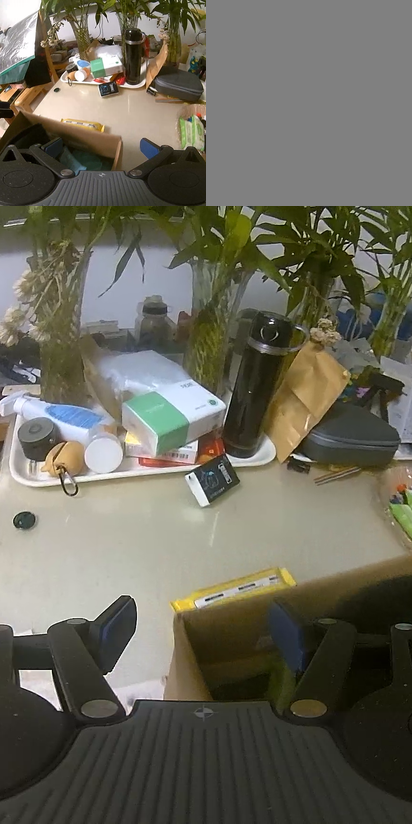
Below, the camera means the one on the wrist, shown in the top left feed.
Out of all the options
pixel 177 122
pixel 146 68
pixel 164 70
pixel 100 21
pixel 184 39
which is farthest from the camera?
pixel 100 21

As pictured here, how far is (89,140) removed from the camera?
20.9 centimetres

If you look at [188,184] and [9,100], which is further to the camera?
[9,100]

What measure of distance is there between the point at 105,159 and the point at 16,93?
0.758 metres

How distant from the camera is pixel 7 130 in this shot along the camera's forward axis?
0.216 m

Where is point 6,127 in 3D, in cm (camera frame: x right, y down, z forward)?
(-92.7, 21.4, 84.1)

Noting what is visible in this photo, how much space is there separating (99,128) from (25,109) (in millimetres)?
582

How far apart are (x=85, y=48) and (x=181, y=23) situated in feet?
1.889

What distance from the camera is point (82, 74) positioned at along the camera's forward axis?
52.9cm

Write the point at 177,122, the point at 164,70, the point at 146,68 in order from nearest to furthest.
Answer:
the point at 177,122, the point at 164,70, the point at 146,68

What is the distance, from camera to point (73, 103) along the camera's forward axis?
1.594 ft

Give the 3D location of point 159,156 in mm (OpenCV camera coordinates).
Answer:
(39, 37, 69)

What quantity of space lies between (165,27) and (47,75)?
77.5 centimetres

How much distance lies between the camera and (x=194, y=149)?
70 millimetres

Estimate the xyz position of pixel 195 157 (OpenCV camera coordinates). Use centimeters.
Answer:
(6.9, 3.9, 6.1)

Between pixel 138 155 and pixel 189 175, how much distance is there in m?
0.291

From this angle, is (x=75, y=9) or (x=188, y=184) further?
(x=75, y=9)

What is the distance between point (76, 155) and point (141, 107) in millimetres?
292

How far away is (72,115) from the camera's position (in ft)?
1.459

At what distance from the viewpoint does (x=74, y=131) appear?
0.209 meters

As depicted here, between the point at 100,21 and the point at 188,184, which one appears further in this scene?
the point at 100,21

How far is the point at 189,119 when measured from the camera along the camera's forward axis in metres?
0.335

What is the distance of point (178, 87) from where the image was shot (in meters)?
0.362
